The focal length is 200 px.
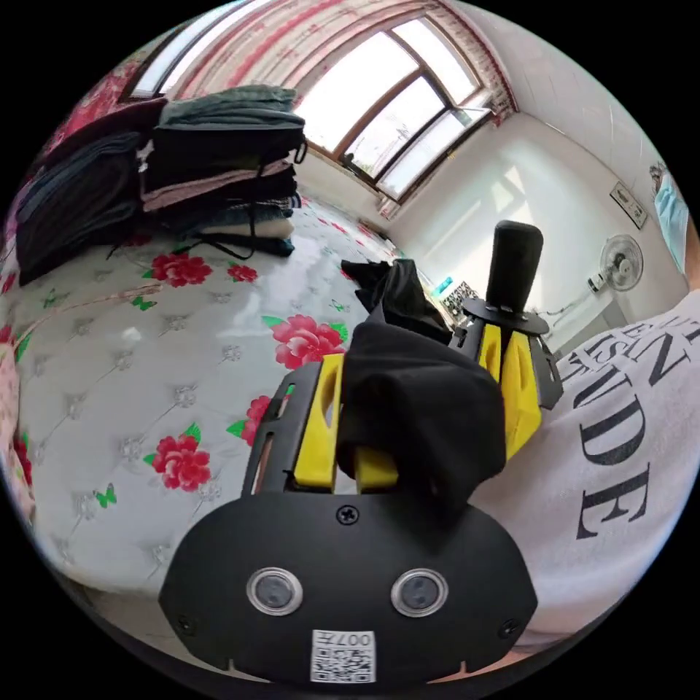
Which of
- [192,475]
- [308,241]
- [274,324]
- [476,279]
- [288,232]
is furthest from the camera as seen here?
[476,279]

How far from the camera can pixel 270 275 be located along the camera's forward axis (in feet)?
2.07

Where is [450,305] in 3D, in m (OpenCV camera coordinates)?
(1.196, -0.637, 2.331)

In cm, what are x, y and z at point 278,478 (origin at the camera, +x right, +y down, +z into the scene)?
(-2.5, 4.0, 5.8)

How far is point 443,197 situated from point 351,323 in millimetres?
2757

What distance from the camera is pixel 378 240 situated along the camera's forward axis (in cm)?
229.1

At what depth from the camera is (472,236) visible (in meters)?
2.07

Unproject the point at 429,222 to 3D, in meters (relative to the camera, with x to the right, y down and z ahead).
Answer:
(1.044, -1.824, 2.346)

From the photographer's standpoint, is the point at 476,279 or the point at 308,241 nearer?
the point at 308,241

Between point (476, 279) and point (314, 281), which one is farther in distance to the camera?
point (476, 279)

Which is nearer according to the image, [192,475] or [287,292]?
[192,475]

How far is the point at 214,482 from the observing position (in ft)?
0.80

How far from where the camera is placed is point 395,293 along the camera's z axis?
1016mm

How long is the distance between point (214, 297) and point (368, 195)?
8.806ft

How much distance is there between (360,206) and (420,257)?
1057 mm

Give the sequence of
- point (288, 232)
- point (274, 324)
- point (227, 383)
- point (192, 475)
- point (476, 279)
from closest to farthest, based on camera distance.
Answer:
point (192, 475), point (227, 383), point (274, 324), point (288, 232), point (476, 279)

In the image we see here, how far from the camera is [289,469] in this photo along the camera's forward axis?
6.2cm

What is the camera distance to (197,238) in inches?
19.85

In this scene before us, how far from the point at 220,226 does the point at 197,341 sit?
17.22 inches

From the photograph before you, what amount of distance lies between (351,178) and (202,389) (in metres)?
2.76

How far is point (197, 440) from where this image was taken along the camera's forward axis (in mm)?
264

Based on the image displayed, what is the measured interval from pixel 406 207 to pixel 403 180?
478 mm

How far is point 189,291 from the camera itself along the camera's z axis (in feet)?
1.32
